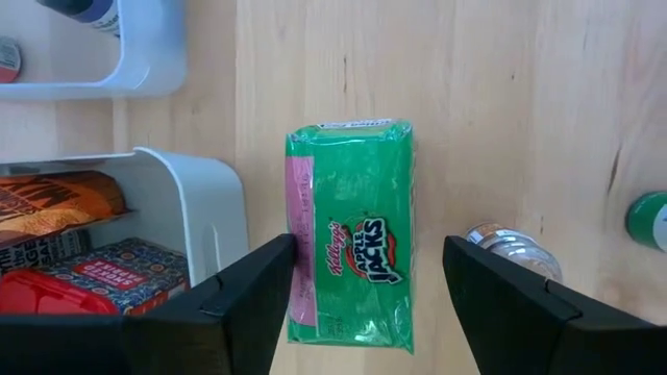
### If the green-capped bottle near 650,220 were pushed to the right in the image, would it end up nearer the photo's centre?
No.

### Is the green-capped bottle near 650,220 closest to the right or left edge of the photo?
Right.

